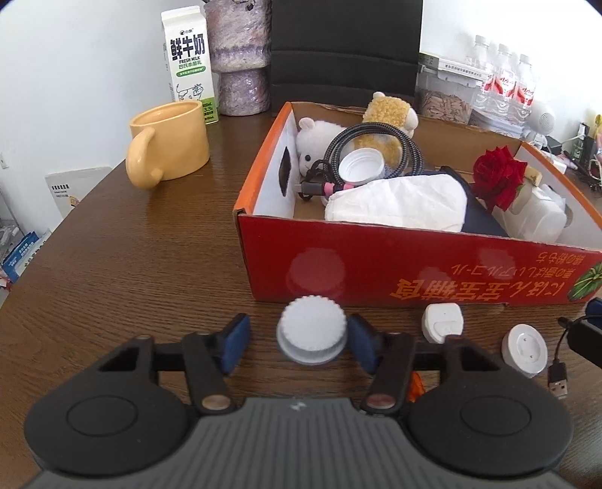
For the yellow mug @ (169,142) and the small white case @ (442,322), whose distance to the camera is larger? The yellow mug.
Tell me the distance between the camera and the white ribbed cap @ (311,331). Around 0.148 m.
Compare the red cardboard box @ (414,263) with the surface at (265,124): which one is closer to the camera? The red cardboard box @ (414,263).
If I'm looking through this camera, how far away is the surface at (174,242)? Around 0.227 m.
